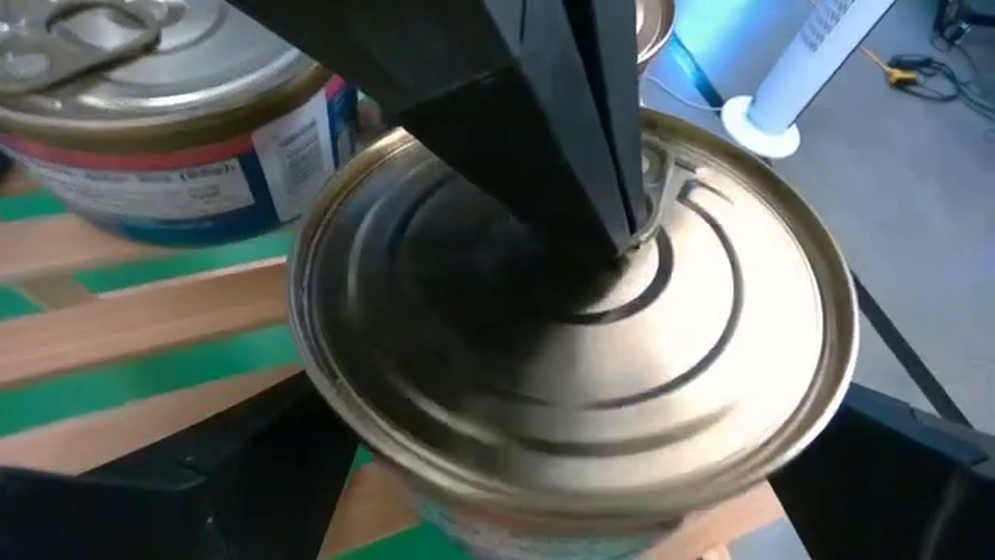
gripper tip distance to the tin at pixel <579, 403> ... 3.8 cm.
